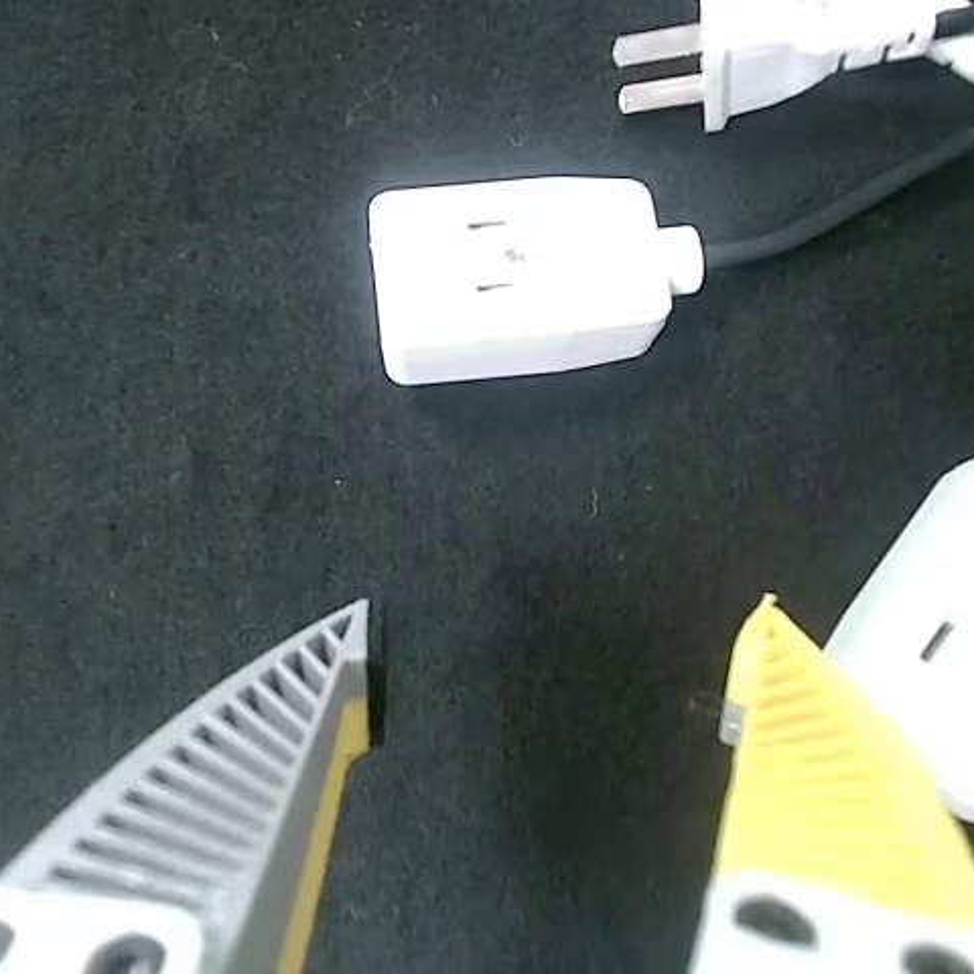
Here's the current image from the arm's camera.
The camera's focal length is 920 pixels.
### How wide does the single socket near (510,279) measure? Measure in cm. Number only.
3.3

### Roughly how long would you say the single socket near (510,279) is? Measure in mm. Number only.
56

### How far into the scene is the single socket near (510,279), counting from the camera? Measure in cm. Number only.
15.3

